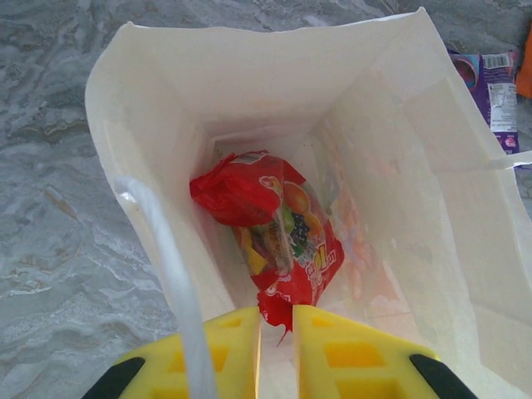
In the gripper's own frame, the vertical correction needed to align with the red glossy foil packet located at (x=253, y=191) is 3.4 cm down.
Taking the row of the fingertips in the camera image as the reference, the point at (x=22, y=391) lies below it.
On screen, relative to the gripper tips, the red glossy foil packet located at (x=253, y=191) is higher.
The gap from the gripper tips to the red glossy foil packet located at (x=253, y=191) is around 17.2 cm.
